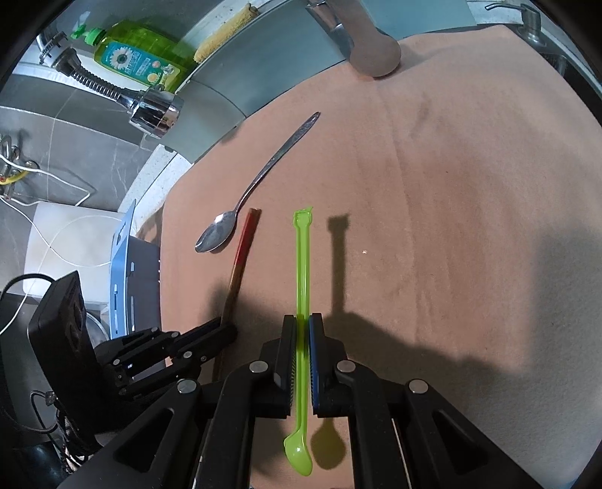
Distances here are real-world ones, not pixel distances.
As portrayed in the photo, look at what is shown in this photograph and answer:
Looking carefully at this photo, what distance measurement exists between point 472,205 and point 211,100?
1.031ft

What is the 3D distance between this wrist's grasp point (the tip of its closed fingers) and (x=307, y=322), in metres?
0.012

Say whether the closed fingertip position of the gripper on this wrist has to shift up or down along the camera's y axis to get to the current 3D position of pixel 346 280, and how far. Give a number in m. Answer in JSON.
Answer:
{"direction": "up", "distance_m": 0.025}

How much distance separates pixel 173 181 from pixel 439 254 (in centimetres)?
46.3

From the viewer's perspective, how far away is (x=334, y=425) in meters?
0.122

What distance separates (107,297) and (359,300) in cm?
67.7

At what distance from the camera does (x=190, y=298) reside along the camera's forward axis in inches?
9.27

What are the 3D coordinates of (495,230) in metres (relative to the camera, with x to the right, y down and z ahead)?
(0.100, -0.016, 0.089)

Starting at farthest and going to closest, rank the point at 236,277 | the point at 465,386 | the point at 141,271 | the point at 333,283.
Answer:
the point at 141,271, the point at 236,277, the point at 333,283, the point at 465,386

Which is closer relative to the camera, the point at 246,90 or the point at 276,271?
the point at 276,271

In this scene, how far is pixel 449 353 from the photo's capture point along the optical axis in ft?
0.313

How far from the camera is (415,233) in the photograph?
0.379 ft

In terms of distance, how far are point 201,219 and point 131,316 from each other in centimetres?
18.4

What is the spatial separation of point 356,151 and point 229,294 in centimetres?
14.9

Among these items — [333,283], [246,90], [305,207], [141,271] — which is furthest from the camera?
[141,271]

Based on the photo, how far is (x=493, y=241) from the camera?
0.293 ft

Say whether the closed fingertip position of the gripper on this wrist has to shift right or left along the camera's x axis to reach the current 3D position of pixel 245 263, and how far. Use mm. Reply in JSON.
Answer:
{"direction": "left", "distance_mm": 47}

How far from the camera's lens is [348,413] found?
0.064m

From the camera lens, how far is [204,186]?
254 millimetres

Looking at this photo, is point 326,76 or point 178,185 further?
point 178,185

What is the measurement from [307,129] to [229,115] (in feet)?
0.573

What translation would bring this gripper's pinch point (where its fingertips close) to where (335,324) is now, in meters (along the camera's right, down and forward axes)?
(0.019, 0.001, 0.006)

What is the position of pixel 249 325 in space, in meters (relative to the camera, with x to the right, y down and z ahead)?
(-0.041, 0.050, 0.175)

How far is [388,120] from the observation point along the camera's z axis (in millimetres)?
130

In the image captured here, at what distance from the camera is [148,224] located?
1.389 feet

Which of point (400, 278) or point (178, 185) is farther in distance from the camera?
point (178, 185)

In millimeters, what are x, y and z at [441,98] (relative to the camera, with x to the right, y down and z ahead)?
(96, -111, 108)
